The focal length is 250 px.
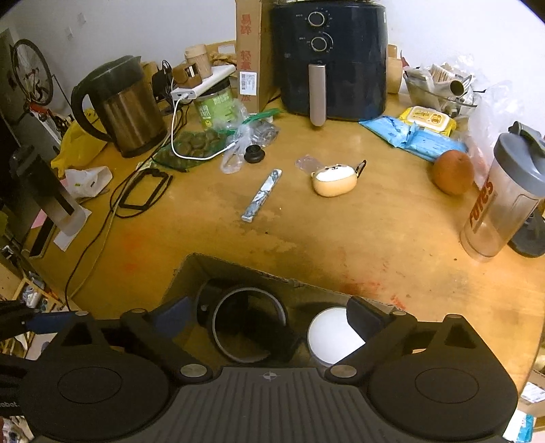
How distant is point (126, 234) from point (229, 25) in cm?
85.7

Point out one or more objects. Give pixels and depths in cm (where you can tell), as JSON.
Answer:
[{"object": "orange", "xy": [453, 172], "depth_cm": 32.6}, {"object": "black air fryer", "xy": [329, 58], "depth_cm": 41.0}, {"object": "clear shaker bottle", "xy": [504, 201]}, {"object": "metal kettle", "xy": [121, 106], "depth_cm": 49.9}, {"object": "slim silver-blue stick", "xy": [261, 195], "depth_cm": 40.7}]

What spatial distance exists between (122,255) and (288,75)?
0.504 meters

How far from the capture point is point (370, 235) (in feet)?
1.124

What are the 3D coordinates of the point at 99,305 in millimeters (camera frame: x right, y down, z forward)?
(-275, 111, 338)

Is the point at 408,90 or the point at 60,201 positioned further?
the point at 408,90

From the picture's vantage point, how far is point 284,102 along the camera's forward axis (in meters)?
0.569

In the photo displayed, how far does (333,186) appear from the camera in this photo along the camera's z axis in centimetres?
36.8

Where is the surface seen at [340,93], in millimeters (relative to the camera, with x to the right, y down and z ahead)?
(152, -306, 471)

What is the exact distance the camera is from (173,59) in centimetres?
89.3

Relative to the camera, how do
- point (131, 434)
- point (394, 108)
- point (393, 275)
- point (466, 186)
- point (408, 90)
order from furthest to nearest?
point (394, 108), point (408, 90), point (466, 186), point (393, 275), point (131, 434)

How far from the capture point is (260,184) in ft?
1.438

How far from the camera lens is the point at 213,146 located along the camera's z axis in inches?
19.46

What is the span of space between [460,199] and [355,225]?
21.4cm

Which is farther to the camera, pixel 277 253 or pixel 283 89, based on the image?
pixel 283 89

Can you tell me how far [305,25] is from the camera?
1.201 feet

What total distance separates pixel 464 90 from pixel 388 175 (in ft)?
0.824

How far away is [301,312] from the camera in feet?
0.936
